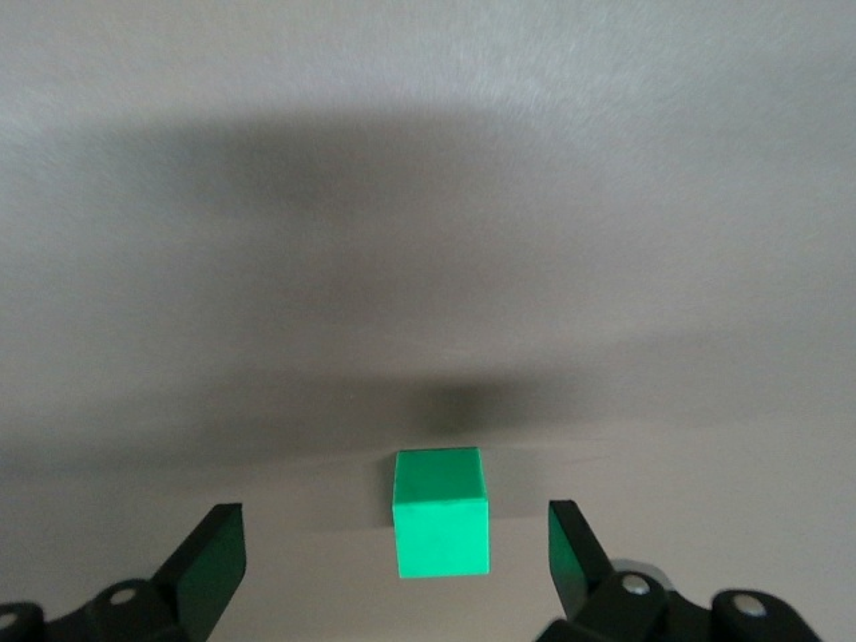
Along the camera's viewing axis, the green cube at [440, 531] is 0.192 meters out.
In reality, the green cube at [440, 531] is 0.035 meters wide.
